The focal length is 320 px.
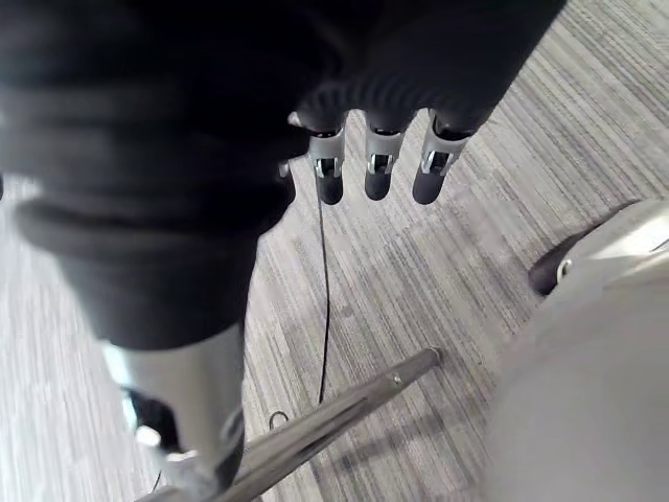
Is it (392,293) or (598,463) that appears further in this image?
(392,293)

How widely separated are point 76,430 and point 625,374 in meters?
1.57

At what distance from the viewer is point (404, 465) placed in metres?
0.62

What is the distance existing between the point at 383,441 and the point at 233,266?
2.279 ft

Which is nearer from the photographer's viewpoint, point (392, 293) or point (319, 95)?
point (319, 95)

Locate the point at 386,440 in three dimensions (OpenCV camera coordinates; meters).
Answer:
(0.120, 0.356, 0.637)

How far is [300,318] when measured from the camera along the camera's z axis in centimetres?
75.3

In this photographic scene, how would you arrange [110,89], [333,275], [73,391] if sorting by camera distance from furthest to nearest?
[73,391]
[333,275]
[110,89]

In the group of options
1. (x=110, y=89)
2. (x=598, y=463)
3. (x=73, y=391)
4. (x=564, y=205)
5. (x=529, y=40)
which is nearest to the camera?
(x=110, y=89)

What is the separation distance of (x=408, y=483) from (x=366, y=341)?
27.7cm

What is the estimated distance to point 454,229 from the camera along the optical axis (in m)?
0.61

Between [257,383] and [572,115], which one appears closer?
[572,115]

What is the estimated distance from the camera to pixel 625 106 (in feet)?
1.64

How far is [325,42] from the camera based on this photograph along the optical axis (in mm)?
53

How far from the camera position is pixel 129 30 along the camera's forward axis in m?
0.04

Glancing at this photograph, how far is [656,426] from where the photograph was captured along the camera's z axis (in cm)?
12.5

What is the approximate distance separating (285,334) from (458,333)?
15.40 inches

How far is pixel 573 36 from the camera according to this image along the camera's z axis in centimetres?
54.0

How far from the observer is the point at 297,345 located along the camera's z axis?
29.65 inches

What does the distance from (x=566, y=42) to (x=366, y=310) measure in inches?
23.87

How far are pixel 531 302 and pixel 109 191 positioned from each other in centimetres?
63.2

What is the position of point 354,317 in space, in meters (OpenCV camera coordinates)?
(0.062, 0.118, 0.695)

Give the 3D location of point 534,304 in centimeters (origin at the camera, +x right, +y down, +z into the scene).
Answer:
(35.5, 7.0, 54.1)
